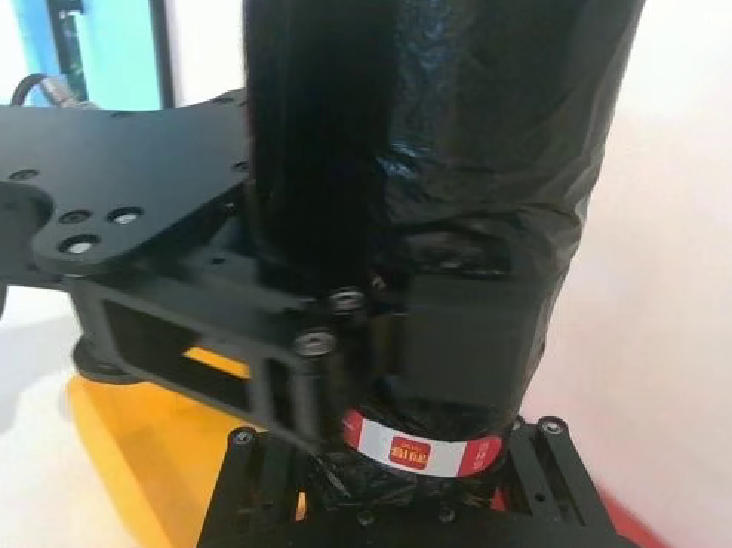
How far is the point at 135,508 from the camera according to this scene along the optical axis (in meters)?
0.323

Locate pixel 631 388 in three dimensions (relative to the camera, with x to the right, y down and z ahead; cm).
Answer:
(14.9, 6.5, 32.4)

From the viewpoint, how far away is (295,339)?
0.089 meters

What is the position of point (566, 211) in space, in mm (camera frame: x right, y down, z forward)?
(31, -10, 89)

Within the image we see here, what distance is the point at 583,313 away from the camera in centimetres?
33.8

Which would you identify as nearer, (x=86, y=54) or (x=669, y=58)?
(x=669, y=58)

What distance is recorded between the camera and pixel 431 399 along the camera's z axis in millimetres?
104

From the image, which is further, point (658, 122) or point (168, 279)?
point (658, 122)

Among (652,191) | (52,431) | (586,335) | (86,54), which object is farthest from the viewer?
(86,54)

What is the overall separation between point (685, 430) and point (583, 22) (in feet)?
0.961

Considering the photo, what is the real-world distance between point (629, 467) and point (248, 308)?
12.51 inches

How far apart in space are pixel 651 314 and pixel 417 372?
247mm

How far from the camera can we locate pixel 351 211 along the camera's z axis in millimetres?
93

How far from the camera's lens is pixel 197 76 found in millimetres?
716

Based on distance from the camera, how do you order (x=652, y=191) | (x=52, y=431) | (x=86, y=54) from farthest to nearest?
(x=86, y=54)
(x=52, y=431)
(x=652, y=191)

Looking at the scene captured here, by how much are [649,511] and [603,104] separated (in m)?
0.327

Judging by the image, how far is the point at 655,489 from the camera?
0.327 m

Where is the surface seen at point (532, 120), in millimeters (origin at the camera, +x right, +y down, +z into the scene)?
(23, -21, 80)

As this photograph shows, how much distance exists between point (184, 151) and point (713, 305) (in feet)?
0.852

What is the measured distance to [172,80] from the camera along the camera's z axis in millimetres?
796

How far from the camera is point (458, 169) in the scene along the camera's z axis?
8.4 cm

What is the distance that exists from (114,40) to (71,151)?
3.583 ft

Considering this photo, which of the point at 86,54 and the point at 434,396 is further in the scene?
the point at 86,54
